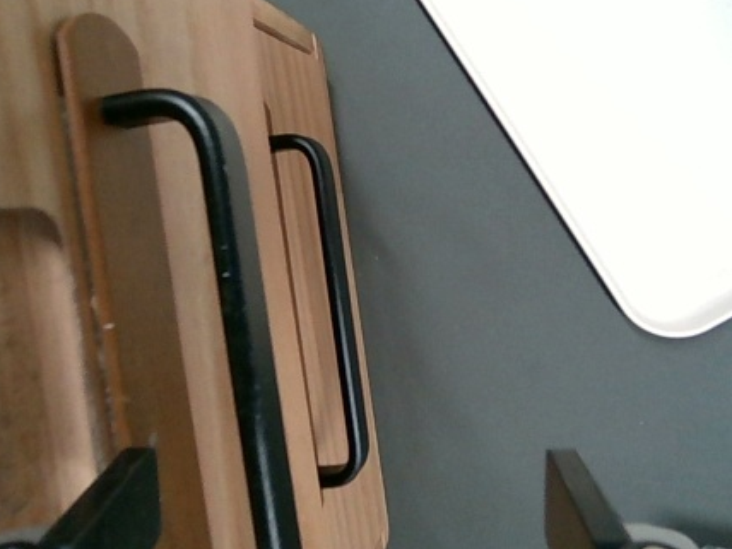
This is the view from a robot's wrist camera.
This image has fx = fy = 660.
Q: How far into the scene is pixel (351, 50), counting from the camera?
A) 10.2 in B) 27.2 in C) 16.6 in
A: C
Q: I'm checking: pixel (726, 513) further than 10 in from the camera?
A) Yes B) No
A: A
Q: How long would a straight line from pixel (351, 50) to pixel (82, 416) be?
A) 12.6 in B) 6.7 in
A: A
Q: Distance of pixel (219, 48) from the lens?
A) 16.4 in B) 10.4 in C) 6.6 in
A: B
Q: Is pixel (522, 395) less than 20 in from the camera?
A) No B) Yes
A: B
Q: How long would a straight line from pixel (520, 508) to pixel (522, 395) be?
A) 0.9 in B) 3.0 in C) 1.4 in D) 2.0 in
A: B
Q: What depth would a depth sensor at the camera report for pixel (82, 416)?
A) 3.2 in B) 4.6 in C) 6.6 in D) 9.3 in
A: C
